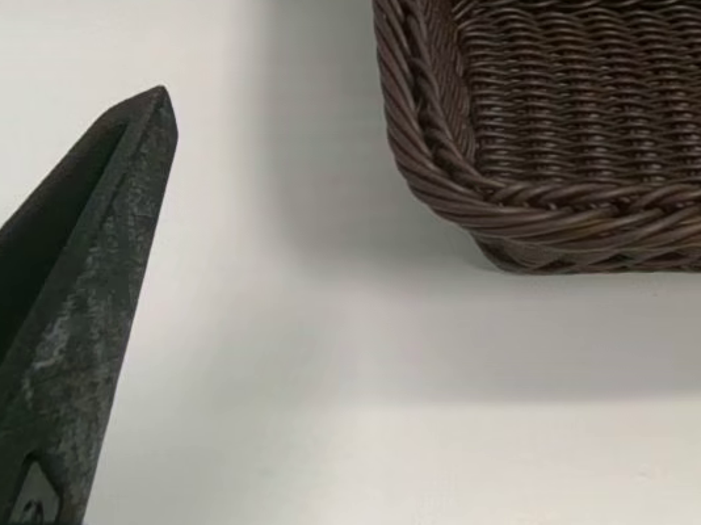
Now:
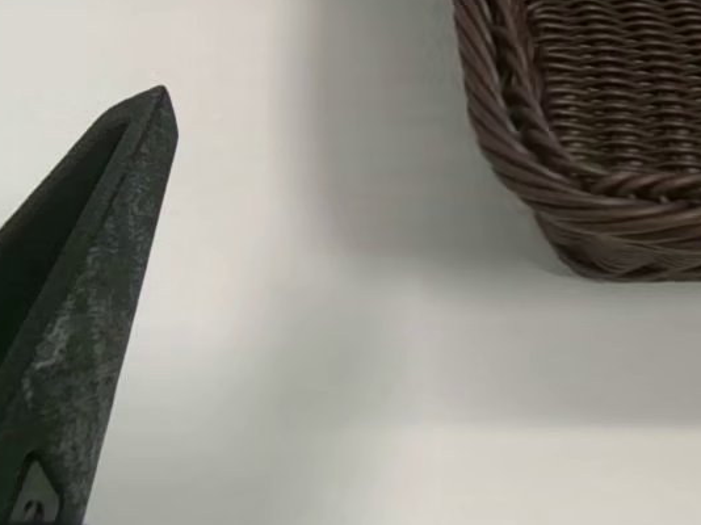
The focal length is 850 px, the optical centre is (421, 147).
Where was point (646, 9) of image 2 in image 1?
[567, 26]
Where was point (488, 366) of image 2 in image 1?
[421, 353]
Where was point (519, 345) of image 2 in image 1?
[448, 334]
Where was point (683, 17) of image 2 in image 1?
[601, 32]
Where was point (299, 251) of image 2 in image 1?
[252, 254]
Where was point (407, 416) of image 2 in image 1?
[348, 399]
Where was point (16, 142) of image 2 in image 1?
out of view
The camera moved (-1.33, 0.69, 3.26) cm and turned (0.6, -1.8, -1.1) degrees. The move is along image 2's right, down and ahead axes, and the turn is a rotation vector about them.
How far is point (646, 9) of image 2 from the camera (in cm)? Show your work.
In image 1: (567, 26)
Lens distortion: small
Corrected for the turn = (567, 26) rotated by (-0.6, 1.8, 1.1) degrees = (597, 37)
Disparity in x = 597 − 646 = -49 px
Pixels from centre = 597 − 421 = 176 px
Depth = (focal length × move right − pixels from centre × move ahead) ÷ disparity = (850 × (-1.33) − 176 × 3.26) ÷ (-49) = (-1130.5 − 573.76) ÷ (-49) = -1704.26 ÷ (-49) = 34.8 cm
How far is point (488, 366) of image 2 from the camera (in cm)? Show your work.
In image 1: (421, 353)
Lens distortion: small
Corrected for the turn = (421, 353) rotated by (-0.6, 1.8, 1.1) degrees = (444, 363)
Disparity in x = 444 − 488 = -44 px
Pixels from centre = 444 − 421 = 23 px
Depth = (focal length × move right − pixels from centre × move ahead) ÷ disparity = (850 × (-1.33) − 23 × 3.26) ÷ (-44) = (-1130.5 − 74.98) ÷ (-44) = -1205.48 ÷ (-44) = 27.4 cm
